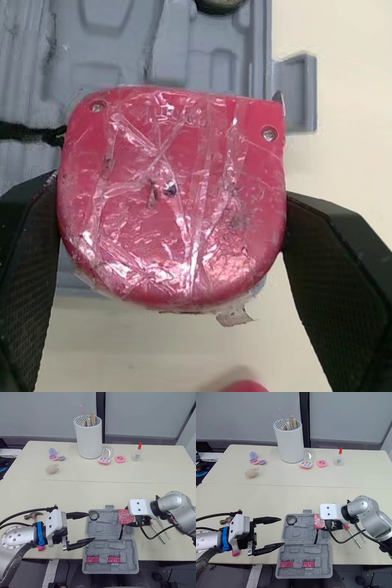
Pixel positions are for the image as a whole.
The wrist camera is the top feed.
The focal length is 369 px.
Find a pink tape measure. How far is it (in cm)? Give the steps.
Location: (172, 200)
Edges: (56, 196), (285, 214)
Size in the image = sqrt((285 - 56)^2 + (214 - 196)^2) = 230 px
Actual size ≈ 5.6 cm
Depth = focal length * actual size / size in the image = 369 * 5.6 / 230 = 9.0 cm
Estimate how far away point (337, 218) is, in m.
0.078
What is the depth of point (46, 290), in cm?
8.6
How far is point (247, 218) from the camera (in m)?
0.089
